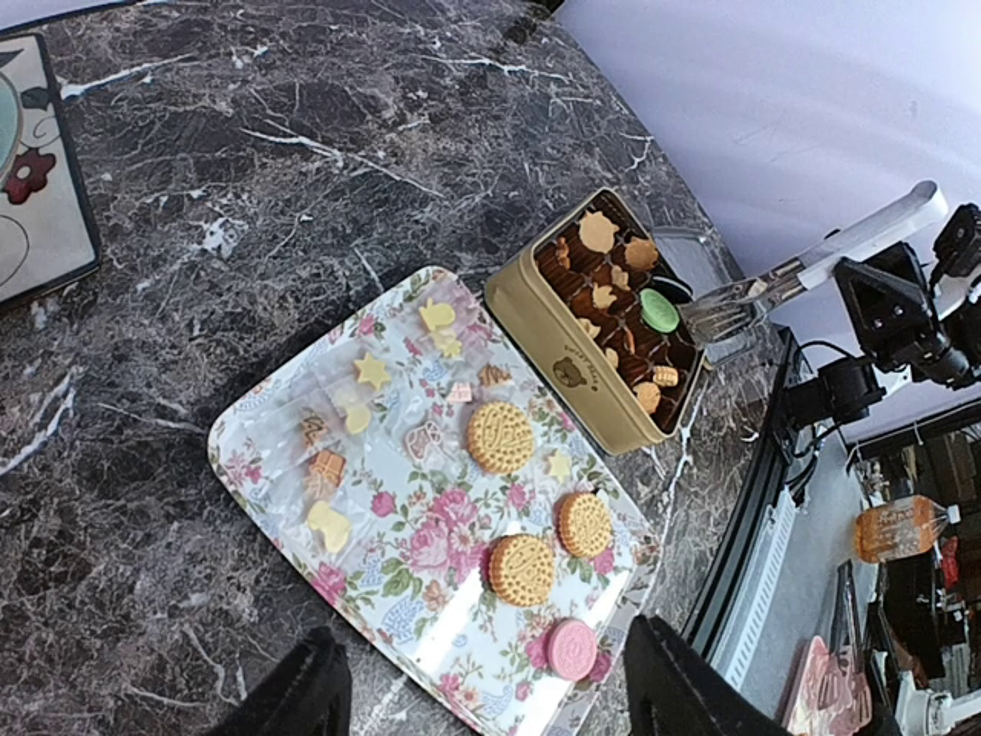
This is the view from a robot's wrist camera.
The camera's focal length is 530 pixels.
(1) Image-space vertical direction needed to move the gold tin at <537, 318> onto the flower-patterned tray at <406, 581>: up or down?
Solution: Down.
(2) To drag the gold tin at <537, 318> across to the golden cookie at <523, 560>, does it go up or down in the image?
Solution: Down.
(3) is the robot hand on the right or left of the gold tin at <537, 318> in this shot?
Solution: Left.
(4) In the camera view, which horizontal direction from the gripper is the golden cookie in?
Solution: Right.
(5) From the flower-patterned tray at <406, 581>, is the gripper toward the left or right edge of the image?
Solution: Right.
